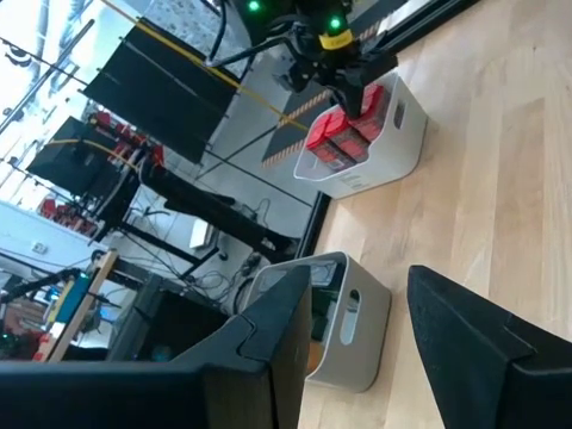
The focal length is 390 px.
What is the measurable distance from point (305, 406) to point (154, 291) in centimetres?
220.8

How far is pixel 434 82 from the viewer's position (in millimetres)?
606

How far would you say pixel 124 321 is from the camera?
7.898 ft

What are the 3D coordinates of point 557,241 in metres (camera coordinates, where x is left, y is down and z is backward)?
(-0.243, 0.024, -0.324)

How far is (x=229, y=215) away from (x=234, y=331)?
2.141 m

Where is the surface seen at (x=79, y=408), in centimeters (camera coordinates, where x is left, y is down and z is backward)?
(1.9, 1.8, -3.7)

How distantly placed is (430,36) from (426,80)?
0.423 ft

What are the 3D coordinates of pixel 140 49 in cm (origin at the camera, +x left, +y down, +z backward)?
(142.9, -162.8, -394.5)

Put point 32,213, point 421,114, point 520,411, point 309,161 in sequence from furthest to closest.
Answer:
point 32,213 → point 309,161 → point 421,114 → point 520,411

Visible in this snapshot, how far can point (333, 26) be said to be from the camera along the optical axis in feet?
1.448

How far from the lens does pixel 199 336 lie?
2.553 meters

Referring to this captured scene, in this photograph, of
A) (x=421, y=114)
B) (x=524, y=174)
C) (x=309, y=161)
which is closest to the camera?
(x=524, y=174)

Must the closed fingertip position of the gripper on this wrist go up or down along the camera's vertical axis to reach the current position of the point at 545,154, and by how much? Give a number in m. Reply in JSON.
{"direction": "up", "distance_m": 0.083}

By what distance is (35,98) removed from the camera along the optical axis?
3930mm

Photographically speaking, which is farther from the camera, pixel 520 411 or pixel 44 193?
pixel 44 193

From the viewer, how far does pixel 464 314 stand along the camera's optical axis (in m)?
0.070

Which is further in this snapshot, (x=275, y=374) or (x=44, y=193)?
(x=44, y=193)

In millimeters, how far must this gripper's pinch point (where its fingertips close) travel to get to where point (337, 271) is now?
309

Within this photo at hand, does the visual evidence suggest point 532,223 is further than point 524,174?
No

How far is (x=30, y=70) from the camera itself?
3.933 m

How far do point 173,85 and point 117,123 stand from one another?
2.247 feet

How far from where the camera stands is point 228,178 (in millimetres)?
4139

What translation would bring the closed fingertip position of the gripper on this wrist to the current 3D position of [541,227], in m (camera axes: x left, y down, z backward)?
(-0.221, -0.008, -0.234)

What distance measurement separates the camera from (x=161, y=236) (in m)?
3.700

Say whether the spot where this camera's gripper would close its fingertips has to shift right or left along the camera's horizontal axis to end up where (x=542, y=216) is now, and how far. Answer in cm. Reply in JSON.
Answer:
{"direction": "right", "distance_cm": 22.5}

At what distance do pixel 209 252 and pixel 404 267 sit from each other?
3.054m

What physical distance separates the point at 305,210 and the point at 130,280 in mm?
1315
